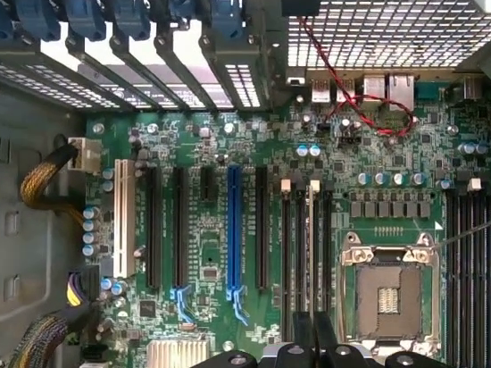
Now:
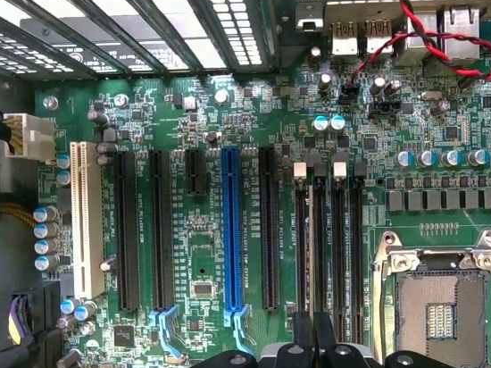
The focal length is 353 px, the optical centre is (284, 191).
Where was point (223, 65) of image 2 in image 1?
[231, 105]
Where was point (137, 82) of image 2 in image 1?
[165, 115]
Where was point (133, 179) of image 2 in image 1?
[160, 188]
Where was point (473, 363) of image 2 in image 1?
[412, 332]
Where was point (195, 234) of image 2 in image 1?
[206, 231]
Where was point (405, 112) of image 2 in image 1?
[365, 144]
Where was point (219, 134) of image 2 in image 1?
[226, 156]
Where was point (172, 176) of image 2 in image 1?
[190, 186]
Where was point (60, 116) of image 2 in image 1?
[105, 139]
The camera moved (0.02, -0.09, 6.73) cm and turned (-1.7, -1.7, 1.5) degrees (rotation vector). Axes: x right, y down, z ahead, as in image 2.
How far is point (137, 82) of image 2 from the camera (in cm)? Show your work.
Same point in image 1: (165, 115)
Lens distortion: small
With the camera's turn undone = (165, 115) rotated by (1.7, 1.7, -1.5) degrees = (174, 108)
Parallax in x = 174 - 137 = 37 px
Pixels from centre = 174 - 284 = -110 px
Depth = (focal length * move right - pixels from centre * move ahead) / parallax = (353 * 0.02 - (-110) * 6.73) / 37 = (7.06 - (-740.3)) / 37 = 747.36 / 37 = 20.2 cm
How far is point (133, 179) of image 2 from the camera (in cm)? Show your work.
Same point in image 1: (160, 188)
Lens distortion: small
With the camera's turn undone = (160, 188) rotated by (1.7, 1.7, -1.5) degrees = (171, 181)
Parallax in x = 171 - 133 = 38 px
Pixels from centre = 171 - 284 = -113 px
Depth = (focal length * move right - pixels from centre * move ahead) / parallax = (353 * 0.02 - (-113) * 6.73) / 38 = (7.06 - (-760.49)) / 38 = 767.55 / 38 = 20.2 cm
